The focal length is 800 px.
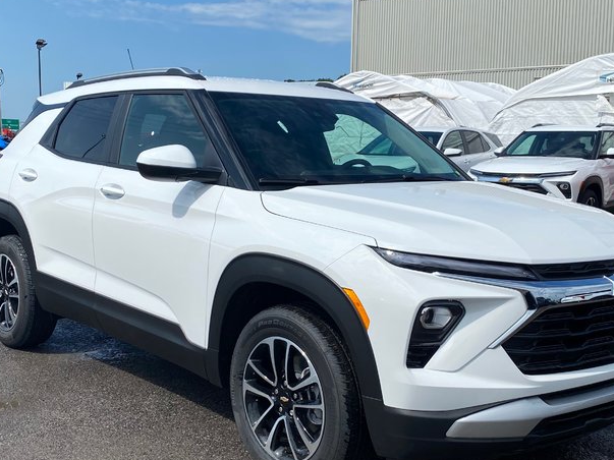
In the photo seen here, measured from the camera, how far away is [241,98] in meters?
4.22

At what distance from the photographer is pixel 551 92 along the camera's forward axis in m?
21.0

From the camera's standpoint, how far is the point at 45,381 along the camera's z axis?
4899 millimetres

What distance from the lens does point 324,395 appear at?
3.10 meters

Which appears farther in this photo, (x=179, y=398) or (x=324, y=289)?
(x=179, y=398)

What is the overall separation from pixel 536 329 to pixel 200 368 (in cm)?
166

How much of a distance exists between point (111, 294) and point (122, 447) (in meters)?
0.86

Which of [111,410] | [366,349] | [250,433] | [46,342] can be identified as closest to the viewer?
[366,349]

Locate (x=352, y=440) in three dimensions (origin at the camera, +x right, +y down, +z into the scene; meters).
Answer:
(0.18, 0.81, 3.07)

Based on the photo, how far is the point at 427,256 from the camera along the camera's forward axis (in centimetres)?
289

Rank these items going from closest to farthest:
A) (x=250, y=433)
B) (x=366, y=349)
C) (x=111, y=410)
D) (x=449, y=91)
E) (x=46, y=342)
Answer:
(x=366, y=349) → (x=250, y=433) → (x=111, y=410) → (x=46, y=342) → (x=449, y=91)

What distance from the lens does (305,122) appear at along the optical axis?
14.0 ft

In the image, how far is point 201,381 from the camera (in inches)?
194

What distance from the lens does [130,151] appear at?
14.7ft

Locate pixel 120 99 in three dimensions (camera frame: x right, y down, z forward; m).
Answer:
(-1.10, -0.77, 4.71)

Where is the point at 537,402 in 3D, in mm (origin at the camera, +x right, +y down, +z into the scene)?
(831, 623, 2869)

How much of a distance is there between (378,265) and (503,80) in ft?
94.0

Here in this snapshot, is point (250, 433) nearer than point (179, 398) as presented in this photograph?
Yes

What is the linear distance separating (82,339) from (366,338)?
11.6ft

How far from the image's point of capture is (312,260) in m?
3.11

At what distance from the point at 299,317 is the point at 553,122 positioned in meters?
19.2

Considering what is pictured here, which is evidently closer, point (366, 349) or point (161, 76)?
point (366, 349)

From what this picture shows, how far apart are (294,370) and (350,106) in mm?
1943
